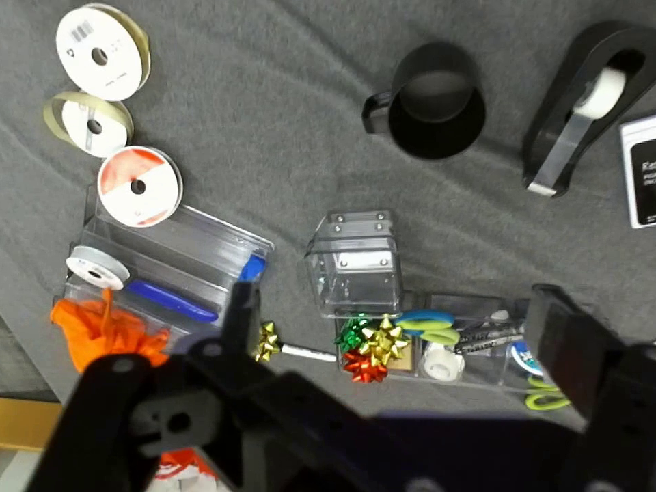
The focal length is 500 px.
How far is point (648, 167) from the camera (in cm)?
51.2
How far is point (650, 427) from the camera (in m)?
0.085
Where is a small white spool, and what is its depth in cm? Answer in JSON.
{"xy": [97, 266], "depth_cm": 68.2}
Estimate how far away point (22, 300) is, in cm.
88.9
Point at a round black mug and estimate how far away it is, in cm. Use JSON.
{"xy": [438, 102], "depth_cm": 49.8}
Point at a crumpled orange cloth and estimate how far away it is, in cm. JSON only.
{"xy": [101, 335], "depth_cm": 69.5}
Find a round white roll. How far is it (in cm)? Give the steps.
Location: (442, 362)
Edges: (423, 355), (462, 372)
Size in pixels = sqrt((462 - 423)^2 + (372 - 355)^2) = 43 px
True size: about 6.0 cm
Depth = focal length * true size / size in pixels = 500 * 6.0 / 43 = 69.8 cm
